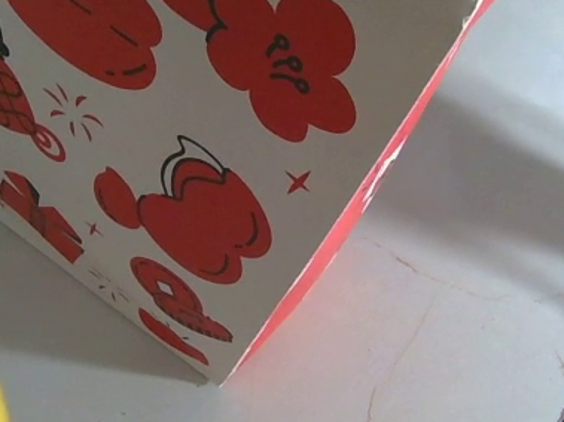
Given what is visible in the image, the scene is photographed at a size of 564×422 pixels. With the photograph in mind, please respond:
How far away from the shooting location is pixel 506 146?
16.66 inches

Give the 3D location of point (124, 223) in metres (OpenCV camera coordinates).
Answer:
(-0.059, 0.005, 0.219)

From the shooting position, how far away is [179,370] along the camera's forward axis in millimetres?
289

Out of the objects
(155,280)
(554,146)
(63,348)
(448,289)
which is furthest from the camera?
(554,146)

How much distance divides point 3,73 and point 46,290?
13.6 cm

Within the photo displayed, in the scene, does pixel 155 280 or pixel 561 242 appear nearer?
pixel 155 280

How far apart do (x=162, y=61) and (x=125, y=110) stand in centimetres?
2.9

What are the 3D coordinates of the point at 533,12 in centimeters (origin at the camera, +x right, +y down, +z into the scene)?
(22.8, -18.0, 52.0)

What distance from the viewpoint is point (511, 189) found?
40.3cm

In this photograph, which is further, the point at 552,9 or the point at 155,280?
the point at 552,9

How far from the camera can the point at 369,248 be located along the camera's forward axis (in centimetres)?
35.1

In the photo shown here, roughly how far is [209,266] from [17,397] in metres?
0.129

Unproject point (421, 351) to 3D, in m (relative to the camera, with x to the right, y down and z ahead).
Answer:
(0.077, 0.077, 0.327)

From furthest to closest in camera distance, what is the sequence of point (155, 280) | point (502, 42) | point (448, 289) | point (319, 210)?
point (502, 42)
point (448, 289)
point (155, 280)
point (319, 210)

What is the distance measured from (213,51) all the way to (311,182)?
0.040m

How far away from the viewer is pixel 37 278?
0.294 metres

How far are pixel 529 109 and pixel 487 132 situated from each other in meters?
0.053

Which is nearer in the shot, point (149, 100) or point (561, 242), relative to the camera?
point (149, 100)

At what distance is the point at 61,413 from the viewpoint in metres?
0.267

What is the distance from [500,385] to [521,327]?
41 millimetres

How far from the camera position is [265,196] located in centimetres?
15.9

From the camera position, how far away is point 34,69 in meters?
0.176

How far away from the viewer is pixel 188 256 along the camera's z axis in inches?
8.22
